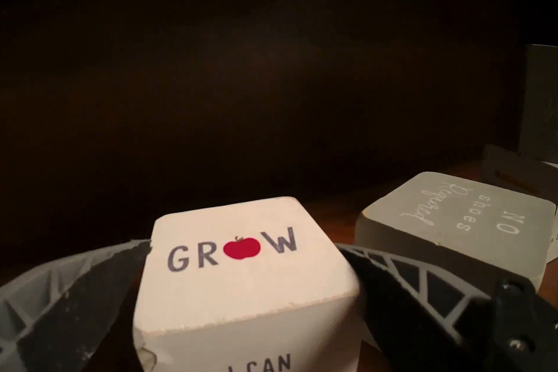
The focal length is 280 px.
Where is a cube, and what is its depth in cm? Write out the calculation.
Position in the image: (250, 306)
Opposite edges: (133, 336), (363, 300)
Apparent size = √((363 − 133)² + (336 − 300)²) = 233 px
Physical size ≈ 7.0 cm
Depth = focal length × physical size / apparent size = 280 × 7.0 / 233 = 8.4 cm
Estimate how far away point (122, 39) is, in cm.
25.2
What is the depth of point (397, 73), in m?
0.339
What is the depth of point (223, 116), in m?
0.299
